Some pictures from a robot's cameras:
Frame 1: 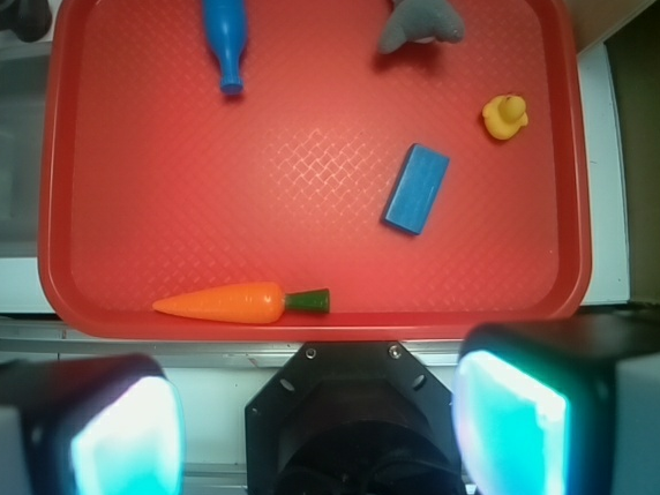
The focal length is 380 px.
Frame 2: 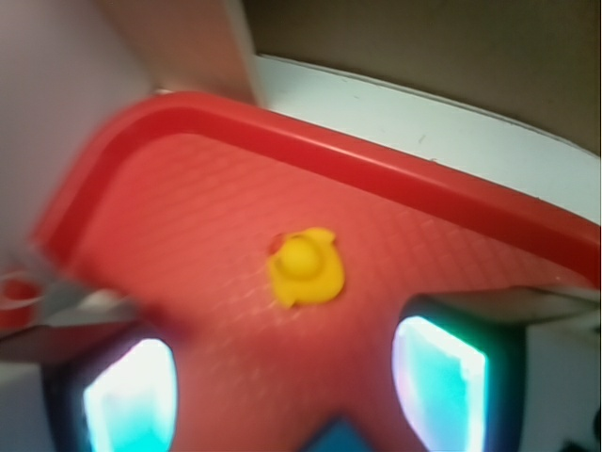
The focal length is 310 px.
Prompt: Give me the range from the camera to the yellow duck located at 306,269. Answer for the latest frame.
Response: Roughly 12.6 centimetres from the viewpoint.

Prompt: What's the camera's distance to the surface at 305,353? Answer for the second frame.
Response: The depth is 13.5 centimetres.

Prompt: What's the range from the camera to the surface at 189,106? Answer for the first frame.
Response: Its depth is about 28.8 centimetres.

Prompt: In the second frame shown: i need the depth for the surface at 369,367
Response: Close to 13.0 centimetres.

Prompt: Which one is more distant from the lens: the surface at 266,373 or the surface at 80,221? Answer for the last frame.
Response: That's the surface at 80,221.

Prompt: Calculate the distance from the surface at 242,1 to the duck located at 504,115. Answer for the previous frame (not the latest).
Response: Around 21.5 centimetres, point to point.

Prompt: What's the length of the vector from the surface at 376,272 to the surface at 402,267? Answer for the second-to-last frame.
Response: Best guess: 2.0 centimetres.

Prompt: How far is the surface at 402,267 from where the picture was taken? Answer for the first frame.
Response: Looks like 28.9 centimetres.

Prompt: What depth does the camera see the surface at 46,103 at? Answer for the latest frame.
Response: About 14.3 centimetres from the camera.

